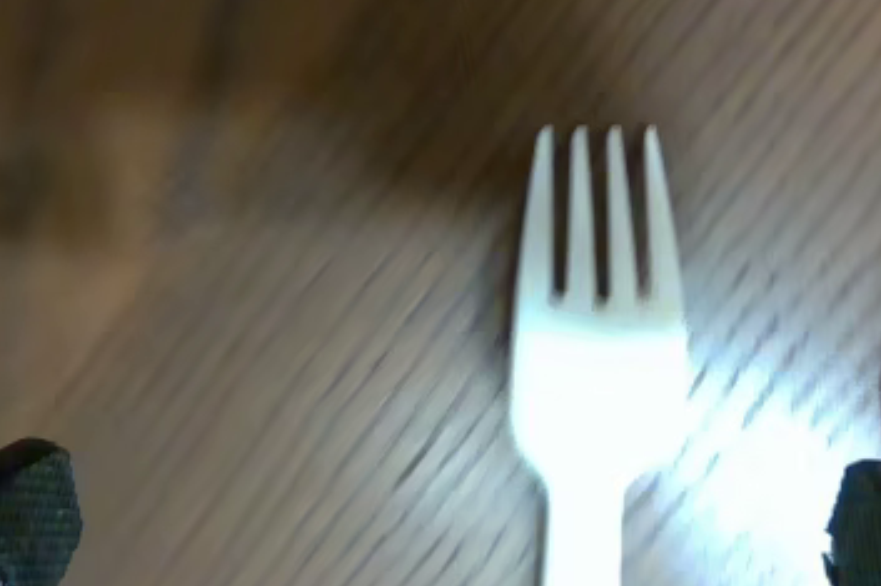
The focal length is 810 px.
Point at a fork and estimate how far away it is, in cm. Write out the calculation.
Position in the image: (600, 372)
Edge pixels: (512, 398), (685, 398)
Apparent size = 685 − 512 = 173 px
True size ≈ 2.8 cm
Distance from the camera = focal length × true size / apparent size = 810 × 2.8 / 173 = 13.1 cm
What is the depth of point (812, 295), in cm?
12.5
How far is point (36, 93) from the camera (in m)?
0.12
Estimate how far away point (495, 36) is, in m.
0.11
